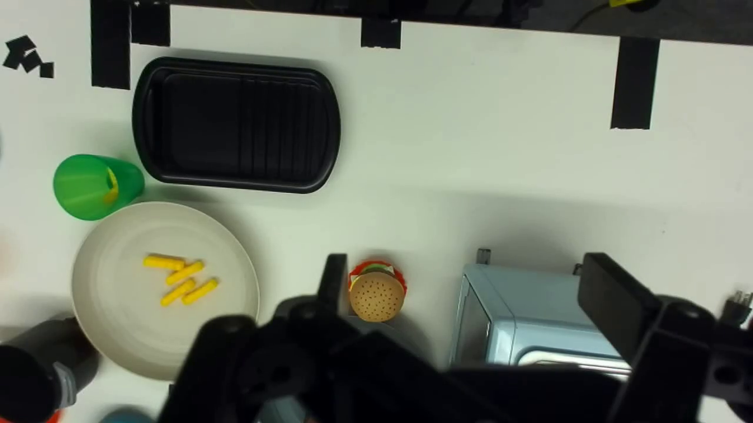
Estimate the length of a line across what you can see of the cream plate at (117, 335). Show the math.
Actual size ≈ 23.1 cm
Opposite edges: (86, 336), (231, 233)
Size in the image = √((231 − 86)² + (336 − 233)²) = 178 px
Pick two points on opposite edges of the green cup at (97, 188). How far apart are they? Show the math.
Actual size ≈ 8.0 cm
Opposite edges: (94, 220), (102, 156)
Size in the image = √((102 − 94)² + (220 − 156)²) = 64 px
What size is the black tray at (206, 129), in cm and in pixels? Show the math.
Actual size ≈ 25.9 cm
Opposite edges: (131, 117), (340, 134)
Size in the image = √((340 − 131)² + (134 − 117)²) = 210 px
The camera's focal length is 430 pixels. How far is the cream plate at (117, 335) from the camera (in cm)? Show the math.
Distance = focal length × actual size / size in the image = 430 × 23.1 / 178 = 55.8 cm
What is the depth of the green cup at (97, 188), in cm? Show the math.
Distance = focal length × actual size / size in the image = 430 × 8.0 / 64 = 53.8 cm
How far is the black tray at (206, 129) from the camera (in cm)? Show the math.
Distance = focal length × actual size / size in the image = 430 × 25.9 / 210 = 53.0 cm
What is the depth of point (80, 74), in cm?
55.8
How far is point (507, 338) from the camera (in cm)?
38.7
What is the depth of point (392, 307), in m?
0.54
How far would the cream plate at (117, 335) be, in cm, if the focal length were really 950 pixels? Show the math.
Distance = focal length × actual size / size in the image = 950 × 23.1 / 178 = 123.3 cm
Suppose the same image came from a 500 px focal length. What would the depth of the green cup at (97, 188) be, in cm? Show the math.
Distance = focal length × actual size / size in the image = 500 × 8.0 / 64 = 62.5 cm
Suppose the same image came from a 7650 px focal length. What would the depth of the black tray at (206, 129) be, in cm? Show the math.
Distance = focal length × actual size / size in the image = 7650 × 25.9 / 210 = 943.5 cm
